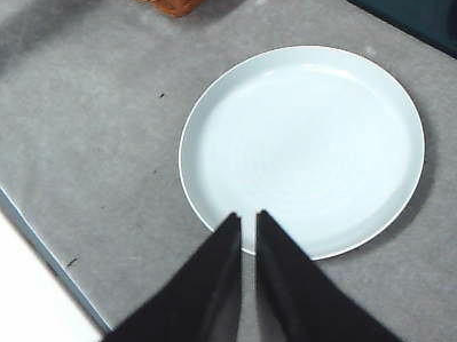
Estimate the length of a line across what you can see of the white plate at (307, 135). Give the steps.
Real size ≈ 18.4 cm
Edge pixels: (181, 140), (422, 161)
Apparent size = sqrt((422 - 181)^2 + (161 - 140)^2) = 242 px
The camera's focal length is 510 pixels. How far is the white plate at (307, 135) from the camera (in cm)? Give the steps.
Distance from the camera = focal length * real size / apparent size = 510 * 18.4 / 242 = 38.8 cm
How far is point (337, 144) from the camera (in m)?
0.40
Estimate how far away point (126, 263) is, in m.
0.39
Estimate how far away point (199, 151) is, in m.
0.42
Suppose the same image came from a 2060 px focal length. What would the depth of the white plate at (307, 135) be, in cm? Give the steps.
Distance from the camera = focal length * real size / apparent size = 2060 * 18.4 / 242 = 156.6 cm
